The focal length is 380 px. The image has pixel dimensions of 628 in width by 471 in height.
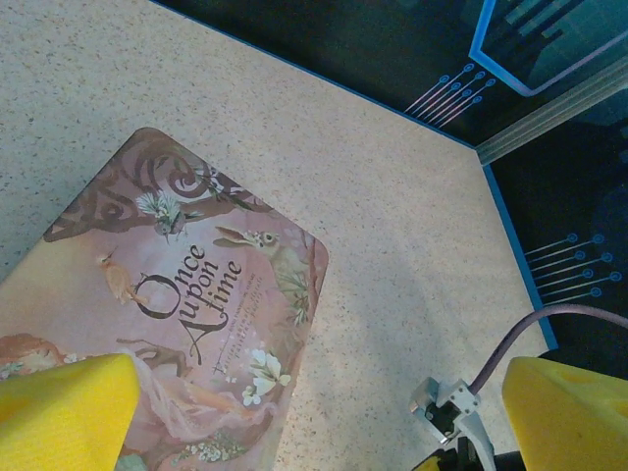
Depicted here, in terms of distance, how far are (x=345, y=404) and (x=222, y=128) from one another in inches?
12.74

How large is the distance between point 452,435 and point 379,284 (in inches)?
8.29

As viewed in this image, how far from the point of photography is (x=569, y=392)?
0.233 feet

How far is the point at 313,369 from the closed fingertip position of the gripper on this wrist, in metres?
0.300

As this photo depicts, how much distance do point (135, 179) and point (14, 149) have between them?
0.124 m

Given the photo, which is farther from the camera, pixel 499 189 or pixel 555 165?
pixel 499 189

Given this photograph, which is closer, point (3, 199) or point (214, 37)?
point (3, 199)

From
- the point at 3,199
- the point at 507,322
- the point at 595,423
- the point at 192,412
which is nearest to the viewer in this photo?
the point at 595,423

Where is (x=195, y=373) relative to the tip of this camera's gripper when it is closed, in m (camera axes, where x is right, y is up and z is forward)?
(-0.071, -0.048, 0.132)

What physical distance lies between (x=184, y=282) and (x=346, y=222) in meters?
0.284

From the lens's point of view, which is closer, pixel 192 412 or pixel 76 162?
pixel 192 412

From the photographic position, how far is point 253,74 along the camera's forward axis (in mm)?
498

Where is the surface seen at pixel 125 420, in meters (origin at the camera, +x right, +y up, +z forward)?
(-0.045, -0.044, 0.089)

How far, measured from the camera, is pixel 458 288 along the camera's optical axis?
1.956ft

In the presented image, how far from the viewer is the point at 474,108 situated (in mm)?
771

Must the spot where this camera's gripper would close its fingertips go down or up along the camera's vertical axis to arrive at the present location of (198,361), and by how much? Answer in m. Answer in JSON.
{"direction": "down", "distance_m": 0.042}

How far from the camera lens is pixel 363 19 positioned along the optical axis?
541 millimetres

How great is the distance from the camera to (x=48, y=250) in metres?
0.205

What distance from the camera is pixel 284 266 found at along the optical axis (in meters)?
0.296

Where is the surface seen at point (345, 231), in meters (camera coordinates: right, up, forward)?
(0.041, 0.005, 0.487)

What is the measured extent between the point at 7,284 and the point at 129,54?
11.56 inches

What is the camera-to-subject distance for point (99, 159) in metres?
0.328

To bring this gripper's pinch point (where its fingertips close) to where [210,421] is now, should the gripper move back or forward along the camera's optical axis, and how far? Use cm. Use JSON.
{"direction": "forward", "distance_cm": 12.7}

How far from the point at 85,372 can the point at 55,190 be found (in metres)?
0.275

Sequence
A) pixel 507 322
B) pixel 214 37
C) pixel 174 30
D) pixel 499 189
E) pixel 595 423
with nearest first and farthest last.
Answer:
pixel 595 423
pixel 174 30
pixel 214 37
pixel 507 322
pixel 499 189

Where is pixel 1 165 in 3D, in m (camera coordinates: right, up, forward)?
(-0.233, 0.052, 0.282)

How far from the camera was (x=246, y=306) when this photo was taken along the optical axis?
10.36 inches
